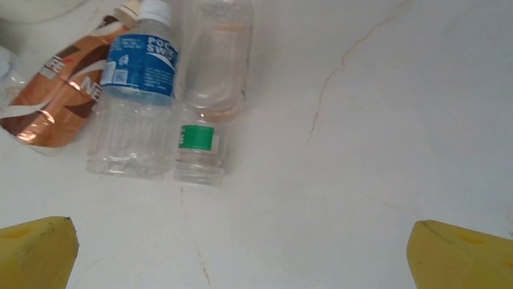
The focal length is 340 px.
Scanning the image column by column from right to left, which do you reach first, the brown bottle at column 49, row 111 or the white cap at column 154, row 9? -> the white cap
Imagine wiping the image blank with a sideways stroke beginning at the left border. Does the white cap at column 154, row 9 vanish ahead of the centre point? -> yes
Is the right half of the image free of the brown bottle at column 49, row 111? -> yes
